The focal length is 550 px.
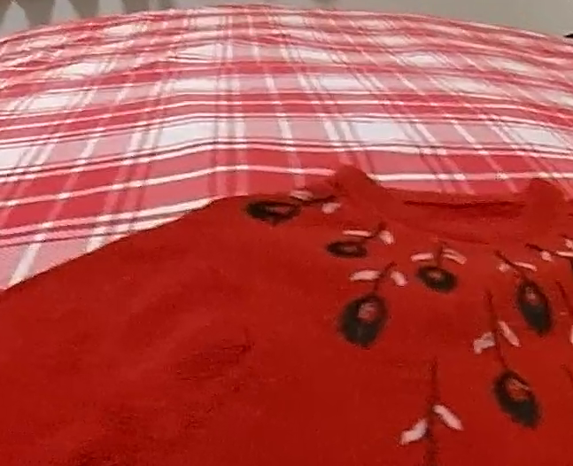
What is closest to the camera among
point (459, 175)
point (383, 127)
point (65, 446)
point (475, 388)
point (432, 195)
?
point (65, 446)

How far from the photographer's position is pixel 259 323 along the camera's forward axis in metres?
0.228

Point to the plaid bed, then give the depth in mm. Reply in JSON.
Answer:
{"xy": [44, 120], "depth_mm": 504}

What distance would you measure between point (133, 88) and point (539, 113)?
1.495ft

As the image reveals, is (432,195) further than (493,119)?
No

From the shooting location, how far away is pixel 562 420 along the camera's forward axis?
0.191 meters

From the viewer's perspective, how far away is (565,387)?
20.7 centimetres

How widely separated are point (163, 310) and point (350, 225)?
126 millimetres

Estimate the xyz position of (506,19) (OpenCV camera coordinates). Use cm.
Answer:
(95.3, -95.2, 207.7)

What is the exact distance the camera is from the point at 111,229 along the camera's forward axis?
316 mm

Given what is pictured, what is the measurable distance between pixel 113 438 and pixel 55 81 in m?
0.600

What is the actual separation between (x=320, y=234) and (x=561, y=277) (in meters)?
0.137

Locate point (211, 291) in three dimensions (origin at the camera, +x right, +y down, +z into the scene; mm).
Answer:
(-35, 27, 247)

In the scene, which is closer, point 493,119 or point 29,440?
point 29,440

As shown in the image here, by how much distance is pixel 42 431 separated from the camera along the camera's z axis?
0.177 metres

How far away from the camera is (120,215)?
331 mm

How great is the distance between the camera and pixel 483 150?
44.4cm

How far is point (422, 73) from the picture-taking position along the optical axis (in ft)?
2.224
